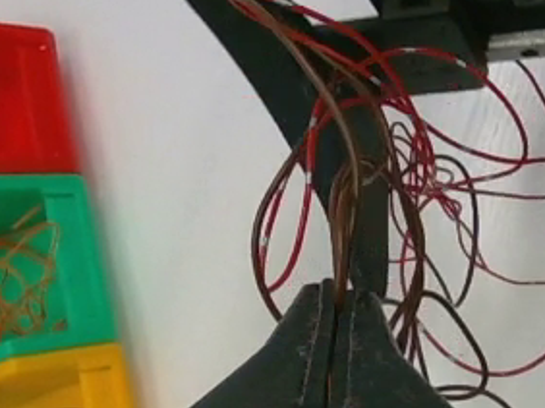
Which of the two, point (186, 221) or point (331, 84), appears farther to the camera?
point (186, 221)

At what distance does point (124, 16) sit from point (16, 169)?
153mm

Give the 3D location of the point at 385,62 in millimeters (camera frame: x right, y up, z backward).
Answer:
(35, 44, -234)

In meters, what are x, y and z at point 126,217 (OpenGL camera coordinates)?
(-0.102, -0.010, -0.556)

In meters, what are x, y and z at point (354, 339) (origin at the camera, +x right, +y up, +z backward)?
(0.012, -0.020, -0.110)

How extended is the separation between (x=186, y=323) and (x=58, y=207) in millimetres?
115

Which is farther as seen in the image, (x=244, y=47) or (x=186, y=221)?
(x=186, y=221)

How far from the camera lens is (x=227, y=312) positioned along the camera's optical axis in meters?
0.511

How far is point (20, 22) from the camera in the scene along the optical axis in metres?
0.632

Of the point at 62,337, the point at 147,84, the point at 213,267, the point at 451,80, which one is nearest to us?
the point at 451,80

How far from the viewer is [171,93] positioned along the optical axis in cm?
56.7

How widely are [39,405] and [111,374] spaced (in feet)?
0.251

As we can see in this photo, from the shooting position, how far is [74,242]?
0.521 metres

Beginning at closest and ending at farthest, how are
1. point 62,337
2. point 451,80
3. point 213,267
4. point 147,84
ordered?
point 451,80
point 62,337
point 213,267
point 147,84

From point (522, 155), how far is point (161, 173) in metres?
0.253

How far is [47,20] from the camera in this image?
62.3 cm

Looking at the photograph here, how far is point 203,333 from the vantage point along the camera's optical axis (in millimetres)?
514

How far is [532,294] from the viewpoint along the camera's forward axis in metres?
0.442

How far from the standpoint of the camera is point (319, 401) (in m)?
0.088

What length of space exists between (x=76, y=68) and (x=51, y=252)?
0.156 metres

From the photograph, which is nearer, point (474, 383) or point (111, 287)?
point (474, 383)

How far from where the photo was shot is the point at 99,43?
1.967 feet

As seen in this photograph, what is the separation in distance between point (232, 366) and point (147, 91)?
8.36 inches
